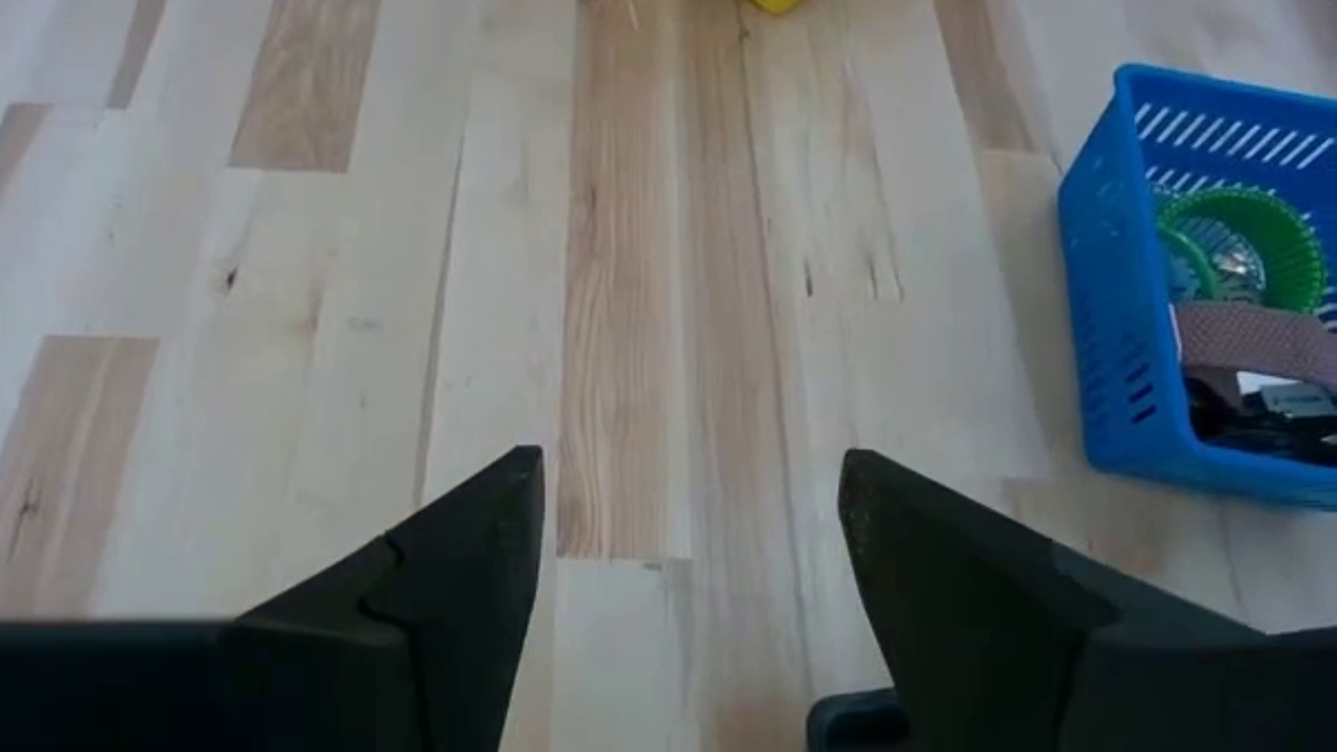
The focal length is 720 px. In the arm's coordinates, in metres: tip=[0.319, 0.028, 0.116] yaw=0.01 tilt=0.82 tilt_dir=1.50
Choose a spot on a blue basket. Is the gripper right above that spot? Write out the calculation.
Blue basket: pixel (1126, 352)
Spot straight below the gripper: (624, 601)
Offset right in the picture: about 0.160 m
Offset up in the picture: about 0.072 m
Picture right, in the arm's axes = (cos(yaw), sin(yaw)) = (cos(0.01), sin(0.01)) = (1.000, 0.010)
Picture up, in the arm's axes = (-sin(yaw), cos(yaw)) = (-0.010, 1.000)
Move = offset right * picture right + offset up * picture up = 0.160 * (1.000, 0.010) + 0.072 * (-0.010, 1.000) = (0.159, 0.074) m
Target = tip + move = (0.319, 0.028) + (0.159, 0.074) = (0.478, 0.102) m
Distance to move = sqrt(0.159^2 + 0.074^2) = 0.175 m
Lined up (within 0.02 m)? 0.175 >= 0.02, so no
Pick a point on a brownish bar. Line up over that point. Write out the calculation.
Brownish bar: pixel (1260, 350)
Spot straight below the gripper: (624, 601)
Offset right in the picture: about 0.189 m
Offset up in the picture: about 0.066 m
Picture right, in the arm's axes = (cos(yaw), sin(yaw)) = (cos(0.01), sin(0.01)) = (1.000, 0.010)
Picture up, in the arm's axes = (-sin(yaw), cos(yaw)) = (-0.010, 1.000)
Move = offset right * picture right + offset up * picture up = 0.189 * (1.000, 0.010) + 0.066 * (-0.010, 1.000) = (0.188, 0.068) m
Target = tip + move = (0.319, 0.028) + (0.188, 0.068) = (0.507, 0.096) m
Distance to move = sqrt(0.188^2 + 0.068^2) = 0.200 m
Lined up before moving (within 0.02 m)? 0.200 >= 0.02, so no
